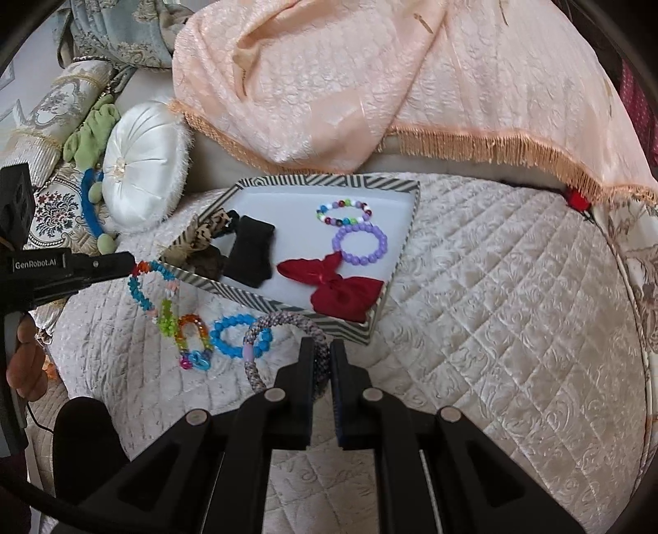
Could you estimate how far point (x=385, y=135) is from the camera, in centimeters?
34.7cm
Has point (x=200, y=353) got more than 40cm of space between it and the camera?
no
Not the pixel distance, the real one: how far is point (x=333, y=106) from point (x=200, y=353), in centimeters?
40.3cm
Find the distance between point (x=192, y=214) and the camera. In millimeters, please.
501mm
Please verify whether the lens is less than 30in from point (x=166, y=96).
yes
